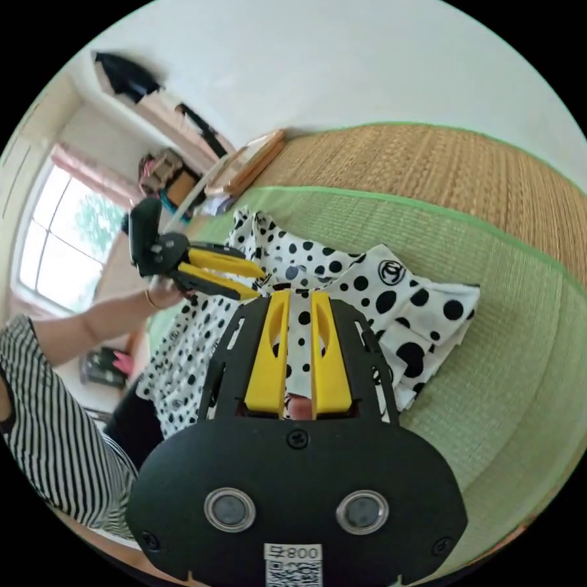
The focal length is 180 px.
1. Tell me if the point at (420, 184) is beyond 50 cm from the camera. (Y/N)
N
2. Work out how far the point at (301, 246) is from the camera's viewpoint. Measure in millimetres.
311 mm
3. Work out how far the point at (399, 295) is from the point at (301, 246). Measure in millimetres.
185 mm
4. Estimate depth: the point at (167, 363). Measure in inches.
18 in
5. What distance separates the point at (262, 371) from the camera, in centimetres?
7 cm
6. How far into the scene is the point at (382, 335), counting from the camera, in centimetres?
18 cm
